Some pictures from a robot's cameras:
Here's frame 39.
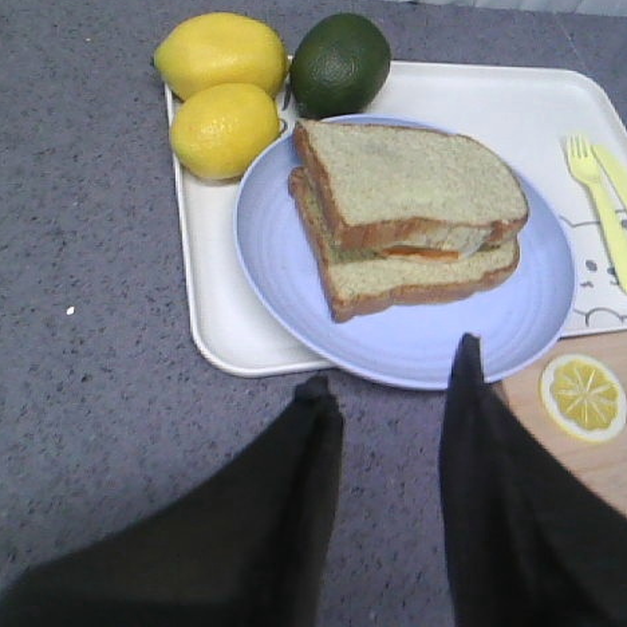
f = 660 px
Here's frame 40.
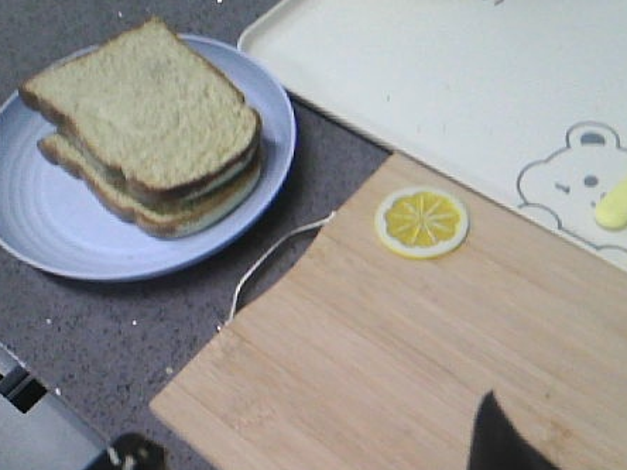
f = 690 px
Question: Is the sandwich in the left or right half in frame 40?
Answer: Left.

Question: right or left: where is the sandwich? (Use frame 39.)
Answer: Right.

